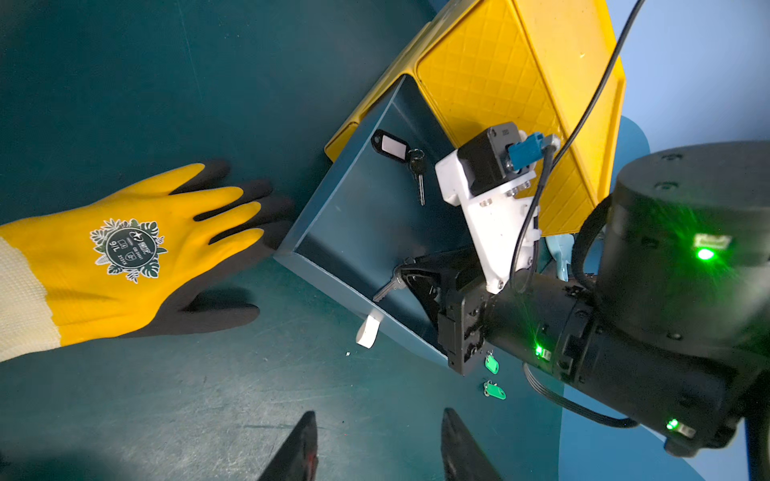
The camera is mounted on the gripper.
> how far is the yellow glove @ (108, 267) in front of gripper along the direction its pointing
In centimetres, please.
I'd say 9.6 cm.
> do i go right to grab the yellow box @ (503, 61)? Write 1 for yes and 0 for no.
1
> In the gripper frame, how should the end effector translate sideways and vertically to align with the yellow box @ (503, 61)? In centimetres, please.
It's 7.7 cm right and 11.4 cm up in the gripper's frame.
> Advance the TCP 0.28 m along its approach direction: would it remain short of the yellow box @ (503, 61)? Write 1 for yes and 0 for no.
0
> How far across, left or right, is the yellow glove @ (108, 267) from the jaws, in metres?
Just about 0.183 m left.
